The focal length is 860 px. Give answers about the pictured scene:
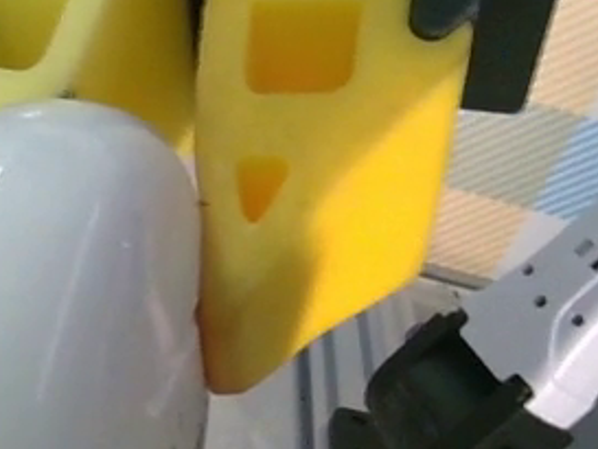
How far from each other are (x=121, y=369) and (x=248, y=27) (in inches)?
1.52

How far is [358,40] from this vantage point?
83 millimetres

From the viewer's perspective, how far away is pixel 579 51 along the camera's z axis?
689 mm

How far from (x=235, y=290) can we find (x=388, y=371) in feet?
1.22

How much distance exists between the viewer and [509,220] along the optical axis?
0.77m

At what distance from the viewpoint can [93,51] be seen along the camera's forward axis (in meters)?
0.09

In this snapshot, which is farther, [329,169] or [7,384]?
[329,169]

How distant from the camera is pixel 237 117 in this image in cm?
8.0

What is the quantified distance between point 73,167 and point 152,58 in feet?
0.14

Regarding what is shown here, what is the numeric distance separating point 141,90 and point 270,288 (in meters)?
0.03

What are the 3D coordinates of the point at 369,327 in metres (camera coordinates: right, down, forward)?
(0.052, 0.080, 0.673)

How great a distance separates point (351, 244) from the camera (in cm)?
8.5

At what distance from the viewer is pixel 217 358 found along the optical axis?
79mm

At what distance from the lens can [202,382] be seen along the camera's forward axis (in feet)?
0.26

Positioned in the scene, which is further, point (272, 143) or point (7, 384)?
point (272, 143)

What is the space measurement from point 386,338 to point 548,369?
285 millimetres

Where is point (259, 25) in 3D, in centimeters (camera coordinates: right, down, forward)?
(-0.4, -1.9, 8.6)

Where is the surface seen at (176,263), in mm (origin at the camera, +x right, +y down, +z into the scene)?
(-10, 3, 69)

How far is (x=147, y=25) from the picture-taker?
0.10 meters

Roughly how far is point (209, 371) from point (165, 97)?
40 millimetres
